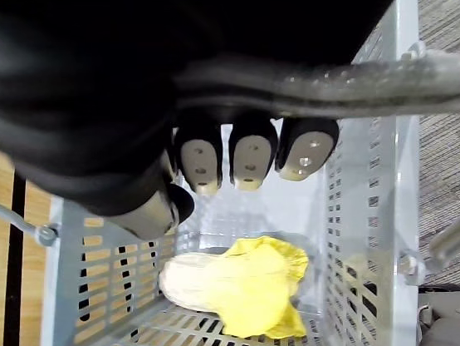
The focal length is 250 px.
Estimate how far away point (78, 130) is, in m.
0.05
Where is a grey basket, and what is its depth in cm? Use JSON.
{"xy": [112, 333], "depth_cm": 25.6}
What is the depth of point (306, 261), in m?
0.29
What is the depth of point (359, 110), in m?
0.06
